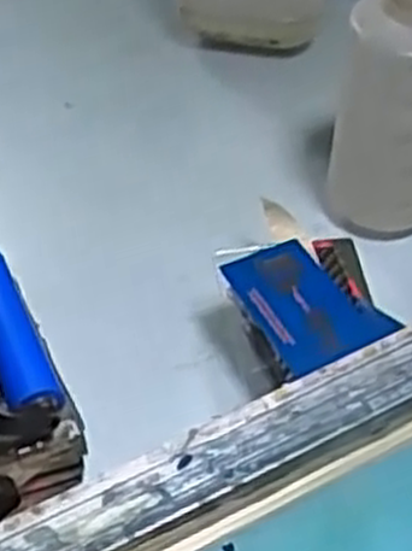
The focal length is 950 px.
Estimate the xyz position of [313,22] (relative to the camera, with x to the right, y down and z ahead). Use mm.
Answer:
(83, -195, 734)

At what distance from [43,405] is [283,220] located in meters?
0.204

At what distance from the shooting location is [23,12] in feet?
2.653

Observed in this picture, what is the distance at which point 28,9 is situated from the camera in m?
0.812

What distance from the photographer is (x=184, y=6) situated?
724mm

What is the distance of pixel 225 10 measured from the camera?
72.6cm

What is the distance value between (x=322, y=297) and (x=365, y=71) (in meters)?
0.128

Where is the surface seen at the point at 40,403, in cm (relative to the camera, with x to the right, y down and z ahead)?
(-7.6, 5.9, 43.5)

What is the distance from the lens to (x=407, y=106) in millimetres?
523

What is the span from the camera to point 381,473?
1.289ft

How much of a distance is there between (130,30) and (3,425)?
0.427 metres

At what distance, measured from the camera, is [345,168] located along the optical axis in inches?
23.15

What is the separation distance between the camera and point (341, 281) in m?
0.529

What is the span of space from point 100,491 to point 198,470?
0.125 feet

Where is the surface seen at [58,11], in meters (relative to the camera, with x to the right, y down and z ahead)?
(-0.126, -0.226, 0.800)

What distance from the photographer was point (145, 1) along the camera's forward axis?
0.777m
